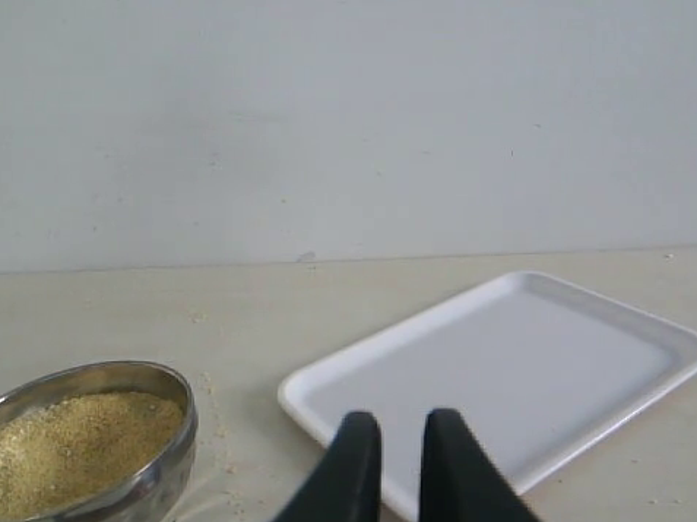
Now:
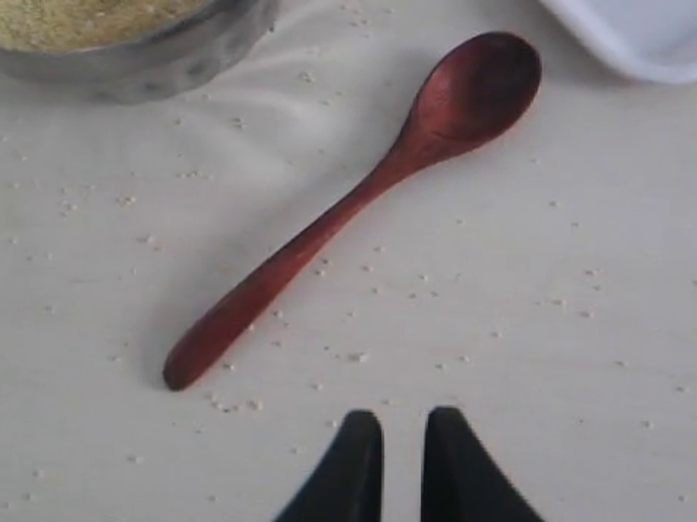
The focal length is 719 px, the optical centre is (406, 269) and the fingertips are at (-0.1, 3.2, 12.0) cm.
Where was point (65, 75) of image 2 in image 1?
out of view
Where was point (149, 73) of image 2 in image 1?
out of view
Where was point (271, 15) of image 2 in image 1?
[168, 503]
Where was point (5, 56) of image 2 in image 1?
out of view
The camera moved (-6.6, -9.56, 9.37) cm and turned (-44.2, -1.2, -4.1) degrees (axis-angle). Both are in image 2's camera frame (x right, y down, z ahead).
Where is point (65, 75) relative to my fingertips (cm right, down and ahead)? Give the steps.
In image 1: out of view, so can't triangulate
Depth by eye ≈ 23.9 cm
Right of the camera = (x - centre x) * depth / focal length = (65 - 406) * 23.9 / 719 = -11.3 cm
Down from the camera = (y - centre y) * depth / focal length = (75 - 269) * 23.9 / 719 = -6.4 cm
Offset = (right, down, depth) - fingertips = (-11.3, -6.4, 23.9) - (-0.1, 3.2, 12.0) = (-11.2, -9.6, 11.9) cm
If I closed now, would that point be between the fingertips? no
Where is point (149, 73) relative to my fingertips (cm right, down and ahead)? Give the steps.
In image 1: out of view, so can't triangulate
Depth by eye ≈ 24.4 cm
Right of the camera = (x - centre x) * depth / focal length = (149 - 406) * 24.4 / 719 = -8.7 cm
Down from the camera = (y - centre y) * depth / focal length = (73 - 269) * 24.4 / 719 = -6.7 cm
Offset = (right, down, depth) - fingertips = (-8.7, -6.7, 24.4) - (-0.1, 3.2, 12.0) = (-8.6, -9.9, 12.4) cm
If I closed now, would that point be between the fingertips? no
